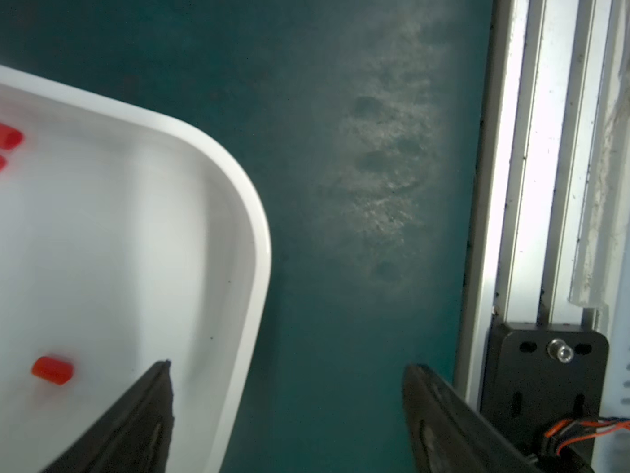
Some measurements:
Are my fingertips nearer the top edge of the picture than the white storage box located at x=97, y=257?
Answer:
No
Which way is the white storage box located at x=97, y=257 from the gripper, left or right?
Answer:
Left
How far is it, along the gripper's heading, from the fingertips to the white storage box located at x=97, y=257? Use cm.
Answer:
8.0 centimetres
